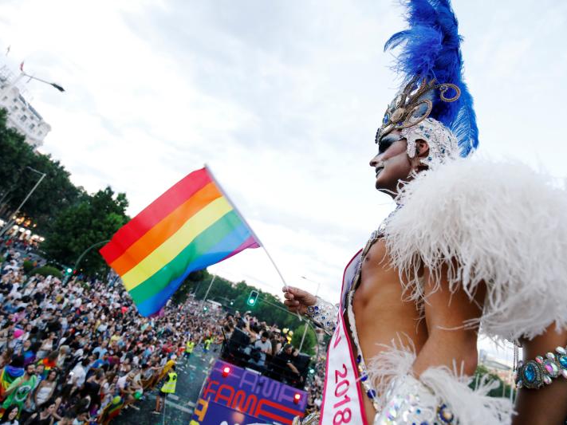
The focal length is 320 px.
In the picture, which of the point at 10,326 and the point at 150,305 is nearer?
the point at 150,305

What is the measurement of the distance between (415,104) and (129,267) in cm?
399

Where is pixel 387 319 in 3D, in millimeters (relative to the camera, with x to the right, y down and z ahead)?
(470, 485, 1446)

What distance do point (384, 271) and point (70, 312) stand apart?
72.8ft

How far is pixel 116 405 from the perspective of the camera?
10755 millimetres

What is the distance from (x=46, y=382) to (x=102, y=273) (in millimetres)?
43587

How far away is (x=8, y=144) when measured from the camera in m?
37.0

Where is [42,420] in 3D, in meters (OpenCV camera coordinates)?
(-5.15, 4.45, 6.72)

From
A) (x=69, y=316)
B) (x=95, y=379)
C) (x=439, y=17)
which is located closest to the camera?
(x=439, y=17)

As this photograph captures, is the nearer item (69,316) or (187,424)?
(187,424)

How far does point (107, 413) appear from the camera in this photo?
10.4 m

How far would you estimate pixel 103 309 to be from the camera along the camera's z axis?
22.3m

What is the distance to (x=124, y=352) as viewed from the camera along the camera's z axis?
52.0ft

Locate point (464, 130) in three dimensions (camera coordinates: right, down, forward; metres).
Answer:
(1.47, -0.67, 2.60)

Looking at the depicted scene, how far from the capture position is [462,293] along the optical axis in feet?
3.54

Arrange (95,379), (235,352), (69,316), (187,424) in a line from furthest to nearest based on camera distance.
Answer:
1. (69,316)
2. (187,424)
3. (95,379)
4. (235,352)

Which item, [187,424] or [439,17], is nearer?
[439,17]

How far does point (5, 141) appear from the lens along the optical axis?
36.6 m

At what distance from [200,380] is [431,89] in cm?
2500

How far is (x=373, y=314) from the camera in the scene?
1.52m

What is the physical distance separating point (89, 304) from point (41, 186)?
40102mm

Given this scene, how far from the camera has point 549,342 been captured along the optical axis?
1167 mm

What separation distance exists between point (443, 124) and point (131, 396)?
47.2 ft
